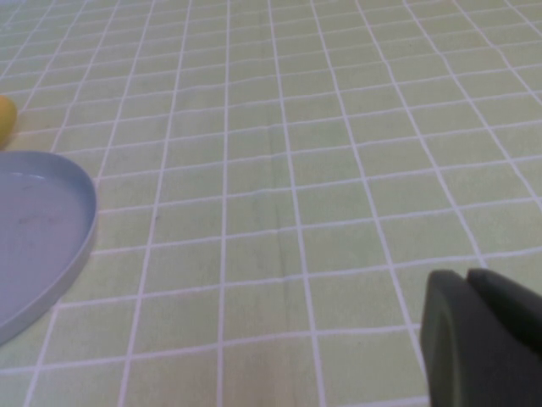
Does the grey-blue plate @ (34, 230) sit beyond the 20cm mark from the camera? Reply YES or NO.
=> YES
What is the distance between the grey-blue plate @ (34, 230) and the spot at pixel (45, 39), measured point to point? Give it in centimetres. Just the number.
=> 35.2
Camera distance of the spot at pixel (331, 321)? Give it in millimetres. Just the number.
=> 283
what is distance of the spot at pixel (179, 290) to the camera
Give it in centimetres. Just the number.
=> 31.1
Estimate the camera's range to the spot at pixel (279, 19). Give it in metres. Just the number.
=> 0.584
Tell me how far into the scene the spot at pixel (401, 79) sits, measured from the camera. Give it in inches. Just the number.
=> 18.1
